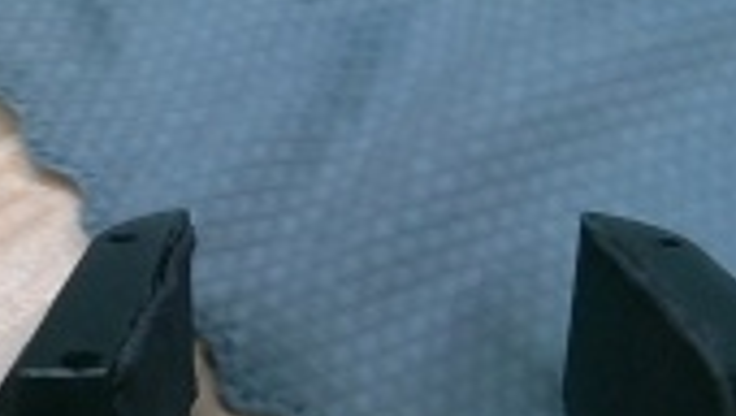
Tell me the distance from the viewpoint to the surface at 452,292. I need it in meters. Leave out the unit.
0.116
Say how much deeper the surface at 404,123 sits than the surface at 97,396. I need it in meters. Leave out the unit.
0.061
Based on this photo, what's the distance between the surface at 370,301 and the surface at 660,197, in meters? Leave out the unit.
0.041
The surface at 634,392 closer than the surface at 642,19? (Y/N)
Y.
